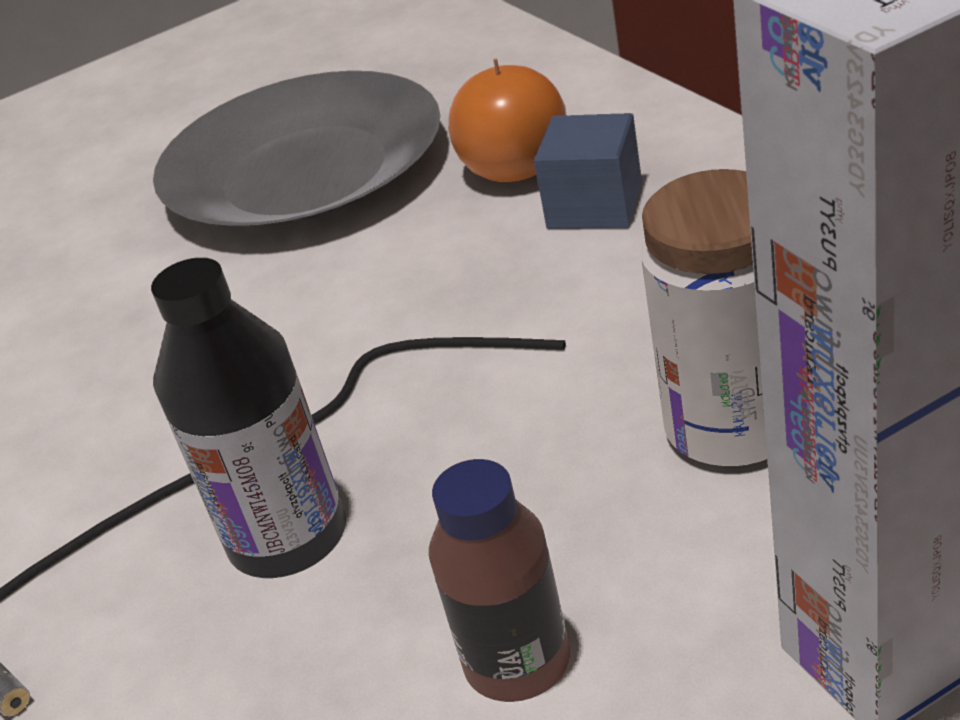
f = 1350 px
**Compute the depth of the plate seen at (x=296, y=148) in camera coordinates.**
Along the camera's viewing axis, the plate seen at (x=296, y=148) is 36.9 in out.

**Which is at less depth: the block seen at (x=589, y=171) or the bottle seen at (x=243, y=425)?**
Comparing the block seen at (x=589, y=171) with the bottle seen at (x=243, y=425), the nearer to the camera is the bottle.

**Under 39 in from the camera, the point at (x=809, y=458)? True or false?**
True

**Which is farther out, the point at (x=617, y=674) or the point at (x=571, y=342)?**
Depth comparison of the point at (x=617, y=674) and the point at (x=571, y=342): the farther is the point at (x=571, y=342).

**the depth at the point at (x=527, y=168)?**
From where the picture was taken, the point at (x=527, y=168) is about 32.7 in away.

**How much farther from the camera is the point at (x=721, y=341) than the point at (x=779, y=361)?**
The point at (x=721, y=341) sits deeper in the scene than the point at (x=779, y=361), by 5.3 in.

**For this image, is the point at (x=649, y=233) less than 50 in away from the camera? True or false?**
True

